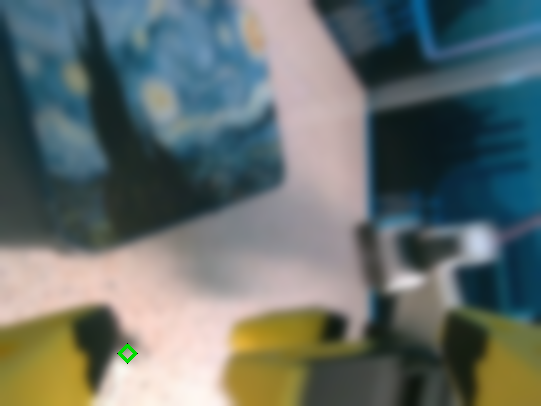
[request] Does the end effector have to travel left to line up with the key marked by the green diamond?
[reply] Yes.
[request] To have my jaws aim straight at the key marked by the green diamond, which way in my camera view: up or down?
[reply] Down.
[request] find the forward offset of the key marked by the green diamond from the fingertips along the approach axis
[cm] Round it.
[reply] Approx. 8 centimeters.
